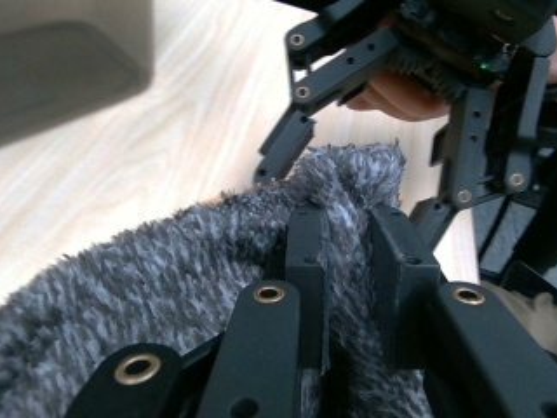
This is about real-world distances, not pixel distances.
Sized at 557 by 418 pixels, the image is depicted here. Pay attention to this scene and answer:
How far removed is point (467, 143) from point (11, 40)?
0.797ft

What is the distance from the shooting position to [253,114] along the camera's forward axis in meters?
0.315

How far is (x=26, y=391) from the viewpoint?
92 millimetres

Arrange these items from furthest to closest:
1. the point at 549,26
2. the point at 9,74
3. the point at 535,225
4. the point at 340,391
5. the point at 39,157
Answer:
the point at 535,225, the point at 39,157, the point at 9,74, the point at 549,26, the point at 340,391

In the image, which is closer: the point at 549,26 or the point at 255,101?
the point at 549,26

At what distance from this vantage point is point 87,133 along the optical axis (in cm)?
27.9

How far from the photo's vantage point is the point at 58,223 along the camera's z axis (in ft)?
0.766

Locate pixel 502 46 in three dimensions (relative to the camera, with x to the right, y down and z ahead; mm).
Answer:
(89, -65, 143)

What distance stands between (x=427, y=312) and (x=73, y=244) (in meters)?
0.212

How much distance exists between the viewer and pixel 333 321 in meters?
0.092

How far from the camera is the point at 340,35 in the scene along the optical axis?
0.154 meters

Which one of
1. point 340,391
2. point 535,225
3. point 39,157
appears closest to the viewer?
point 340,391

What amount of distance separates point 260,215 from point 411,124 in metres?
0.269

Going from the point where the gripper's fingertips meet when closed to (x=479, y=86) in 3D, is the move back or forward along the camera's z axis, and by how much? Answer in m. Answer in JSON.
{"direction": "forward", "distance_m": 0.035}

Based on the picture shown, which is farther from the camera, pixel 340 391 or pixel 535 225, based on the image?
pixel 535 225

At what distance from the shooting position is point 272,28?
402 millimetres

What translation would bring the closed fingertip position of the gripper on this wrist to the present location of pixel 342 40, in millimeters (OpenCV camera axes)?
(7, -78, 44)

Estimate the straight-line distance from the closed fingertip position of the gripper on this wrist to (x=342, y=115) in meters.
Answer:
0.238

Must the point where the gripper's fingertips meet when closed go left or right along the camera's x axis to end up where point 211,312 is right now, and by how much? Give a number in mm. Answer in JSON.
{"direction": "left", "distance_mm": 36}

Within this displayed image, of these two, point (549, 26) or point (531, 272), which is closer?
point (549, 26)

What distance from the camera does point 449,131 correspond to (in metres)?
0.151

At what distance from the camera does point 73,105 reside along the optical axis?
0.276 metres

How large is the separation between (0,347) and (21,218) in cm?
16.4

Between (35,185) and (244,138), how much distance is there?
0.140m

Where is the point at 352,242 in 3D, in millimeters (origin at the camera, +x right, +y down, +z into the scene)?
(20, 9, 100)

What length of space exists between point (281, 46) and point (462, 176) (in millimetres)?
294

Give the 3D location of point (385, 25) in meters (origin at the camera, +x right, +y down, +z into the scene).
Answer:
(0.044, -0.076, 0.152)
